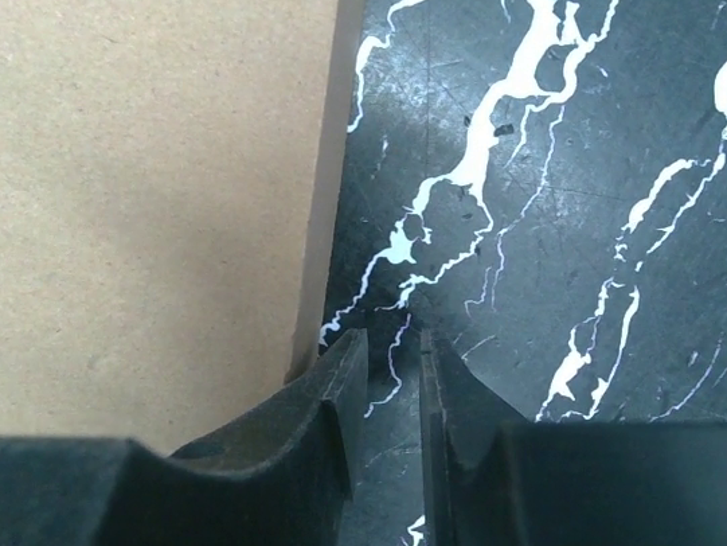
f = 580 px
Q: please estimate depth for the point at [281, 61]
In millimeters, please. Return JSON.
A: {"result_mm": 155}
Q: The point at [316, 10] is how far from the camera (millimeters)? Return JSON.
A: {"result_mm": 152}
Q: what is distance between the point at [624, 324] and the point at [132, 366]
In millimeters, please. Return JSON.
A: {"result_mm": 146}
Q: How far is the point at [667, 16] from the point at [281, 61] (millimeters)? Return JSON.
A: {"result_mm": 107}
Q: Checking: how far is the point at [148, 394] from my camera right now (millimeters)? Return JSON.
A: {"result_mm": 175}
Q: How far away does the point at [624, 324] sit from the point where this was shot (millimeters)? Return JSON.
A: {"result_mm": 172}
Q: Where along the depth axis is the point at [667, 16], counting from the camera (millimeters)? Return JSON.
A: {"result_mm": 153}
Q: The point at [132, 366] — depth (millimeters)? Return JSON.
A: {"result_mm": 174}
